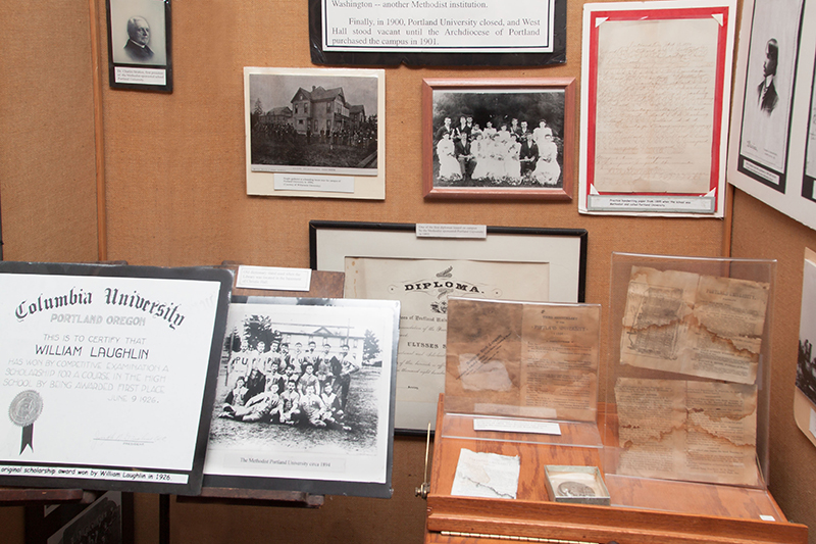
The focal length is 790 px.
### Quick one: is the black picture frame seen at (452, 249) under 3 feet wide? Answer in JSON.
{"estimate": true}

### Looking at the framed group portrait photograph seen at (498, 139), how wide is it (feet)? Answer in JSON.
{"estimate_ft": 1.0}

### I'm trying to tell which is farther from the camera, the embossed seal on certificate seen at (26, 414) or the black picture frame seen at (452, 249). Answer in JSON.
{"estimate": "black picture frame"}

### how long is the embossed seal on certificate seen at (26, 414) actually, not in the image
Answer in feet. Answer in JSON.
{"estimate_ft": 0.3}

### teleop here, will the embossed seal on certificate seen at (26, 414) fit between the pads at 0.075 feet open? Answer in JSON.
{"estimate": false}

